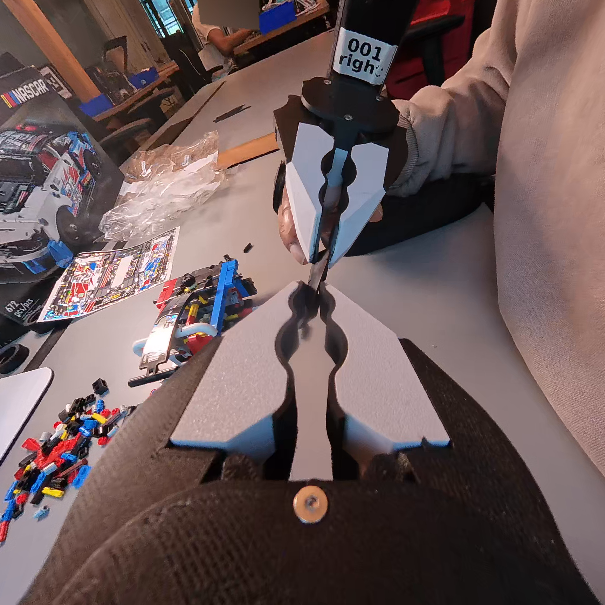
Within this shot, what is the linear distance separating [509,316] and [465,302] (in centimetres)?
3.5

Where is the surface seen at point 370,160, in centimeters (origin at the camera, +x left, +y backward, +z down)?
(-4.5, -18.5, -9.1)

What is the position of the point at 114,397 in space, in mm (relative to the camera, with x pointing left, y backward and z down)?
(197, -303, 101)

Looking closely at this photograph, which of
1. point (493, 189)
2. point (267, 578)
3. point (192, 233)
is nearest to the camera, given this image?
point (267, 578)

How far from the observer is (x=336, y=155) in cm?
21.4

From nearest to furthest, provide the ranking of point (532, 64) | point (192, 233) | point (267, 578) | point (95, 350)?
point (267, 578), point (532, 64), point (95, 350), point (192, 233)

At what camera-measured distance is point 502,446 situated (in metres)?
0.061

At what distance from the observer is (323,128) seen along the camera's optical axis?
0.199m

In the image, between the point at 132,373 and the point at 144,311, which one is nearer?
the point at 132,373

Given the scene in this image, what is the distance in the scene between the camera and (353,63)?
205 millimetres

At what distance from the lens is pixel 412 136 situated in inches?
10.59

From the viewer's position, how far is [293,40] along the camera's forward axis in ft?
7.252

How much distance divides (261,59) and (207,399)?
293.8 cm

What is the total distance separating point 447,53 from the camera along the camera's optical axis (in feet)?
2.659

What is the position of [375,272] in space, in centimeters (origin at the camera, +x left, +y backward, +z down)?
(-7.6, -29.1, -3.0)

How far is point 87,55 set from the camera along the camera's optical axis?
164.09 inches

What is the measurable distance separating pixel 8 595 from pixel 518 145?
0.482m

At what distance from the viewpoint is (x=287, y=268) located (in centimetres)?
34.4

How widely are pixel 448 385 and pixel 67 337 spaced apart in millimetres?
505

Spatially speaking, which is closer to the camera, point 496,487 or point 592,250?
point 496,487

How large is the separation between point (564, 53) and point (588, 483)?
0.236 m

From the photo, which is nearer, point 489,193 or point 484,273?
point 484,273

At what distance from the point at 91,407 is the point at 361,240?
33.5cm
